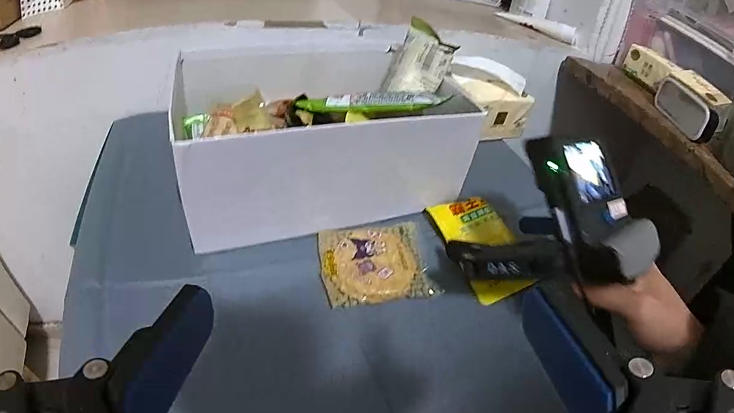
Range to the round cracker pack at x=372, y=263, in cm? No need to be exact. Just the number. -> 31
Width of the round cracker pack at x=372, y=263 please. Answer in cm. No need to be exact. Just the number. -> 9
